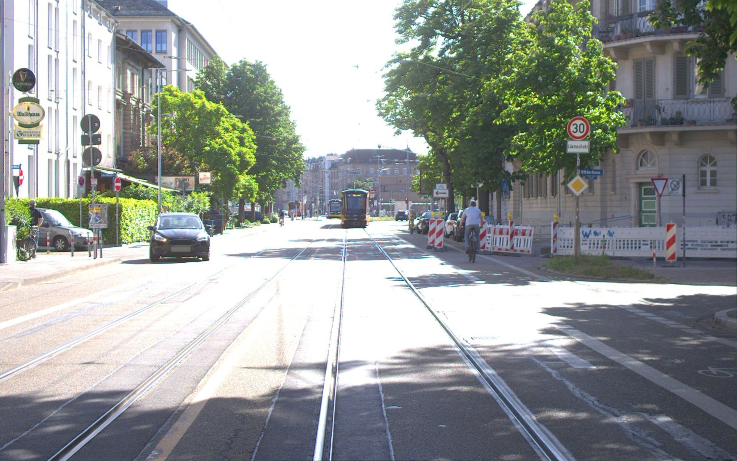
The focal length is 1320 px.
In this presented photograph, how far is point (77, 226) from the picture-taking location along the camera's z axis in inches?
2081

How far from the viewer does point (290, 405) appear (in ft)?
33.7

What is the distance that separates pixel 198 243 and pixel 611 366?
27.7 meters

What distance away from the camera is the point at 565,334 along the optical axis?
1650cm

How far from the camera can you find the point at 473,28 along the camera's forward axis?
191ft

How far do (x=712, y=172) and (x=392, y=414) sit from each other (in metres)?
40.3

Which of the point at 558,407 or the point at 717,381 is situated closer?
the point at 558,407

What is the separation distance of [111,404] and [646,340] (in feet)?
25.4

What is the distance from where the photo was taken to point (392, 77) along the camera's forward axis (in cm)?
6226

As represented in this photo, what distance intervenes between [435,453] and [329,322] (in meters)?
9.68

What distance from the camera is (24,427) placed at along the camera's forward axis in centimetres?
926

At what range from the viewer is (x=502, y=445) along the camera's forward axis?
863cm

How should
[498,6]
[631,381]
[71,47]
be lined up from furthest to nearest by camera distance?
[71,47] → [498,6] → [631,381]

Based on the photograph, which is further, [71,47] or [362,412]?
[71,47]

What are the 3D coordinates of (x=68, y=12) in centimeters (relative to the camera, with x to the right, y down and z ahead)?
(-1598, -1136, 7055)

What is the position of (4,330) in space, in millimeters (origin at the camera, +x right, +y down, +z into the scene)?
(-4673, 1344, 16991)

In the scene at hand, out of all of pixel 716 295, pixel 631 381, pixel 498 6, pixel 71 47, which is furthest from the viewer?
pixel 71 47

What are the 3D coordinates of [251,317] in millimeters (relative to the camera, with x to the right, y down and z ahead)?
(-1626, 1298, 18694)

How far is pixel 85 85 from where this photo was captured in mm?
75254

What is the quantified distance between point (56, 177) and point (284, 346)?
180 ft

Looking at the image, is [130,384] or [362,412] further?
[130,384]

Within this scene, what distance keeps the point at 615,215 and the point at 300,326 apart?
124ft

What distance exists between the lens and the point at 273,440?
8.86m
